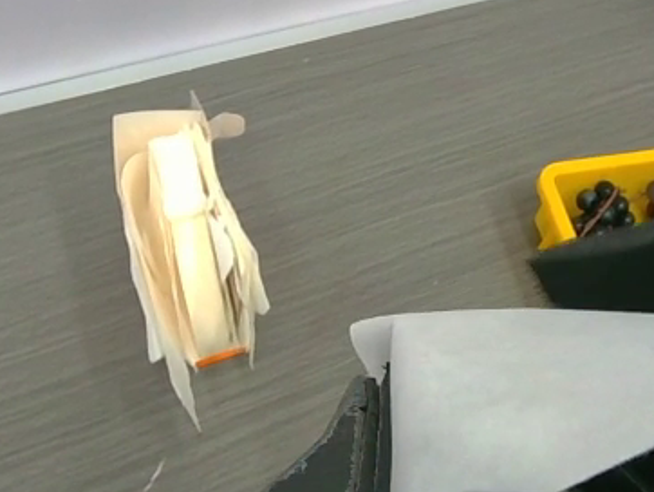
The side offset from the fingertips to the paper @ (196, 272) works out to 13.3 cm to the left.
